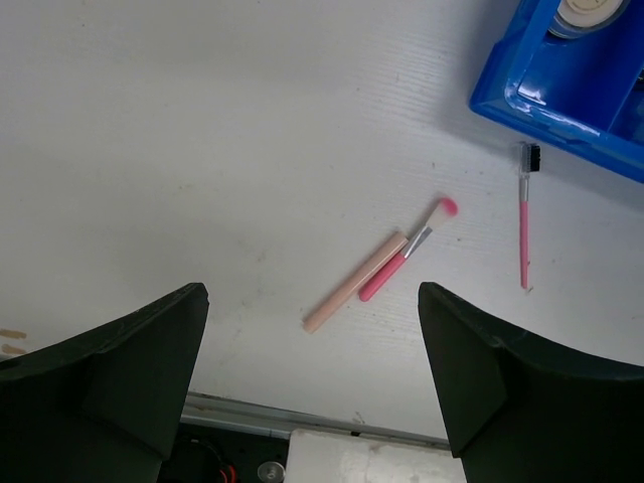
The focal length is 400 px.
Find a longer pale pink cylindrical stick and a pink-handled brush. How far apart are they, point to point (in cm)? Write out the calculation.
Longer pale pink cylindrical stick: at (396, 242), depth ≈ 36.0 cm
Pink-handled brush: at (446, 210), depth ≈ 35.4 cm
Offset in the image plane ≈ 5.2 cm
Depth offset = 36.0 − 35.4 = 0.6 cm
Distance = √(offset in the image plane² + depth offset²) = √(5.2² + 0.6²) = 5.2 cm
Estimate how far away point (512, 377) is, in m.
0.074
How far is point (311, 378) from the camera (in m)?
0.404
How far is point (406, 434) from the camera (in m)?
0.420
